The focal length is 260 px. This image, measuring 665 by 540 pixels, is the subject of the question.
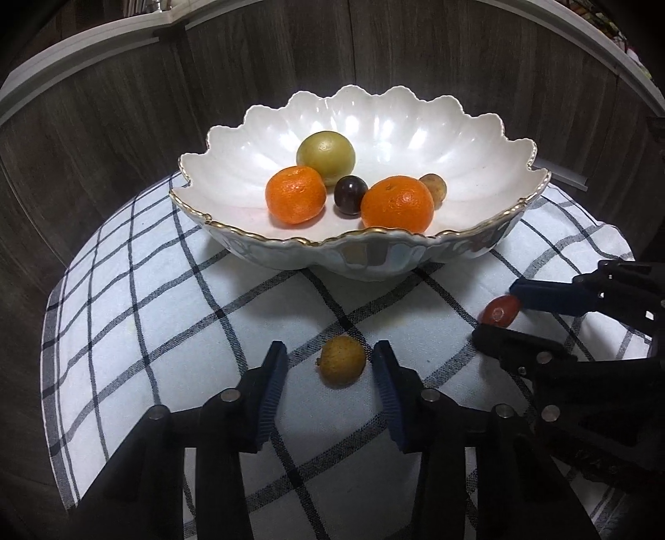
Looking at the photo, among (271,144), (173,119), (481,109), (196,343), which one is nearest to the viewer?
(196,343)

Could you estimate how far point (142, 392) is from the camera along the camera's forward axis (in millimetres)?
118

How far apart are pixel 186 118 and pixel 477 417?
685mm

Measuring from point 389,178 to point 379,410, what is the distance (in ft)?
0.44

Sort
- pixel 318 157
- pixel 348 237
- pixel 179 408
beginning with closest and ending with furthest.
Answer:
pixel 348 237, pixel 179 408, pixel 318 157

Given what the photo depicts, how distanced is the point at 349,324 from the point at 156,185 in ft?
1.12

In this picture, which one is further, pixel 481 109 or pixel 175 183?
pixel 481 109

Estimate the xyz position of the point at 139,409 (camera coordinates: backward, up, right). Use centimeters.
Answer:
(-11.1, -7.8, -11.7)

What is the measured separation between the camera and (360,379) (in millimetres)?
120

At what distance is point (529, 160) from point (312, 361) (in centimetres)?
20.3

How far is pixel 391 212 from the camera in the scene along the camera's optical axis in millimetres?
139

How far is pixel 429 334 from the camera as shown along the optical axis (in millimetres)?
130

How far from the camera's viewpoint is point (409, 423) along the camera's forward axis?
0.07m

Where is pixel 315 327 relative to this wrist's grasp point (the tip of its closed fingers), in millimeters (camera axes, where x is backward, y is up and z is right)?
(-10, 9, -7)

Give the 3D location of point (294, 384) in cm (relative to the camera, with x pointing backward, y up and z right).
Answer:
(-12.2, -5.2, -1.7)

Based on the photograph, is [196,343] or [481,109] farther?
[481,109]

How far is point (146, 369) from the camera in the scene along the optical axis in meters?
0.13

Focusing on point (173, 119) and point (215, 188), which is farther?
point (173, 119)

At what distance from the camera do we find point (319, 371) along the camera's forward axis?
0.12m

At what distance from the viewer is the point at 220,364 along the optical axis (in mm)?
131

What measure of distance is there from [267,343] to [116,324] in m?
0.14

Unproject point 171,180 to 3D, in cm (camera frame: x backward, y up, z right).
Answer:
(-28.8, 14.3, -22.1)

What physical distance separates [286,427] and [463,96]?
0.55 metres

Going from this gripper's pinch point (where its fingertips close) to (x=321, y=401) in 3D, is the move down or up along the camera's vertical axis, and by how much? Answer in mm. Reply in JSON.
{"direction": "down", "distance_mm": 23}

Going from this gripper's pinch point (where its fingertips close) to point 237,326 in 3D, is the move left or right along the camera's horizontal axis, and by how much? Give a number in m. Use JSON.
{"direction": "left", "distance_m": 0.054}

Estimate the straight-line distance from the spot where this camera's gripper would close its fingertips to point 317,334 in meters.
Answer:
0.01

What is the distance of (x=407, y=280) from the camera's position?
0.15m
